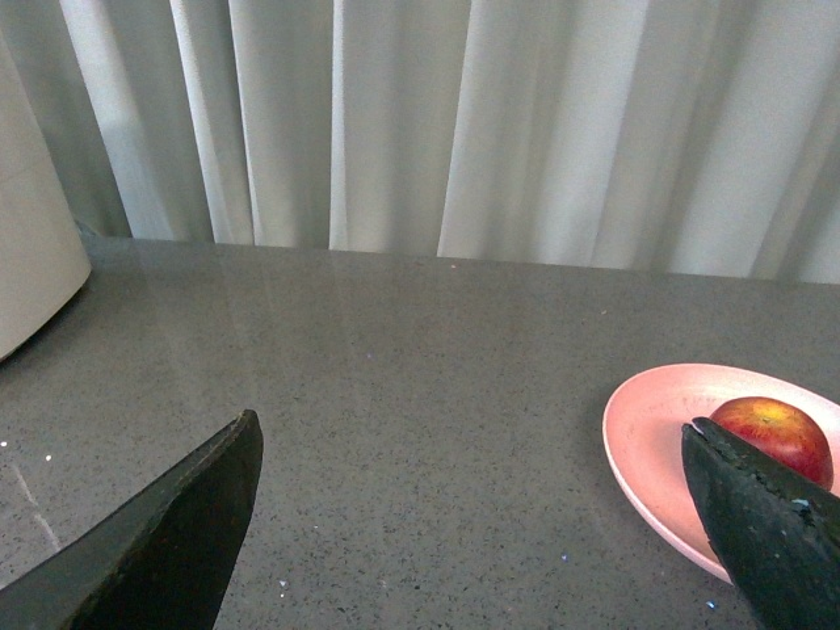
Locate the plate near [649, 410] first; is the apple on its left or right side in the image? right
Would the gripper's fingertips pass the plate near [649, 410] on a forward move of 13 centimeters? Answer yes or no. No
